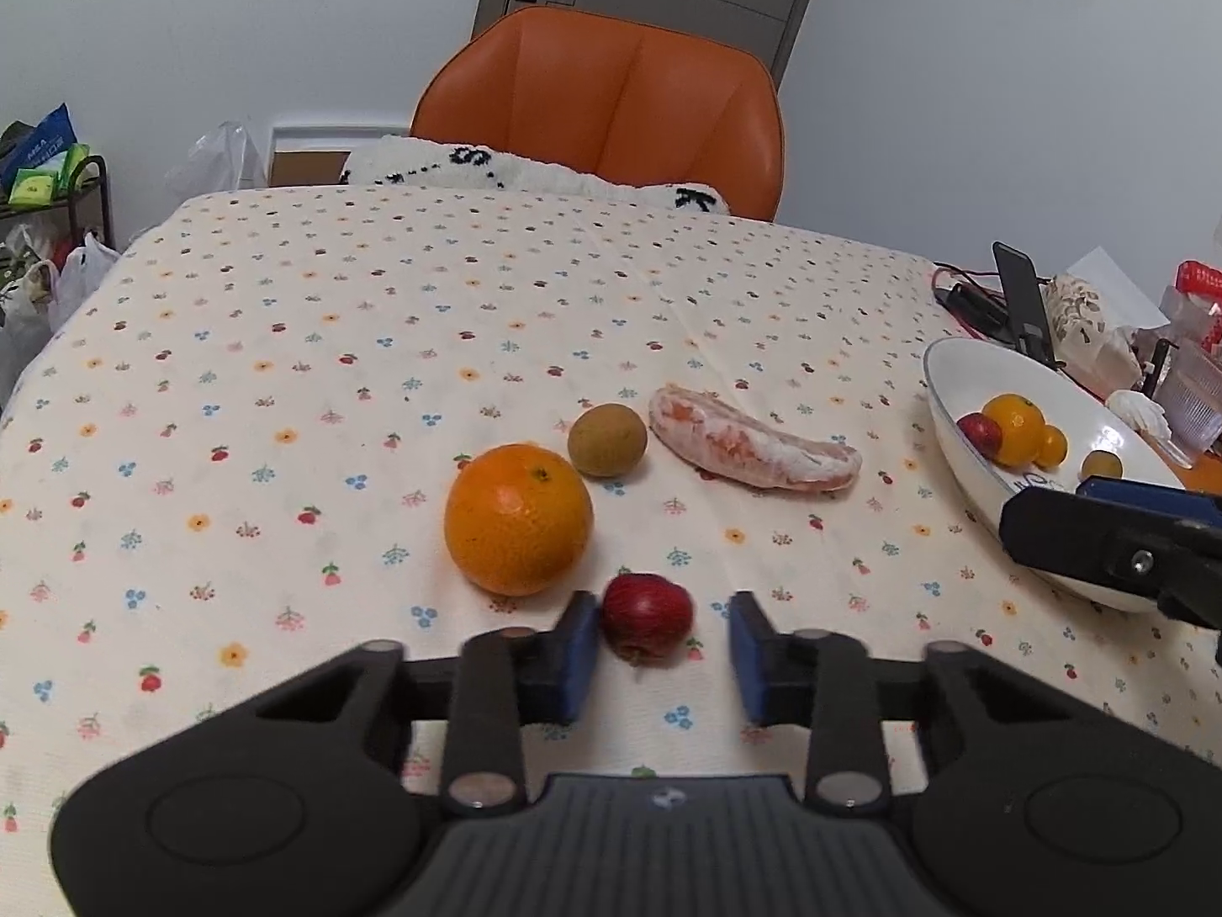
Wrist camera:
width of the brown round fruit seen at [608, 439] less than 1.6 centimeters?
no
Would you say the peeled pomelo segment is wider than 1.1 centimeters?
yes
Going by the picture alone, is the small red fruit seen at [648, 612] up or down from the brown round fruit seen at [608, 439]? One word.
down
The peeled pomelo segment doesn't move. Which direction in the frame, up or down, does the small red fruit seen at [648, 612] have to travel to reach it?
up
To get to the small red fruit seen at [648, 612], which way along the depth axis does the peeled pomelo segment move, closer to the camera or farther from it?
closer
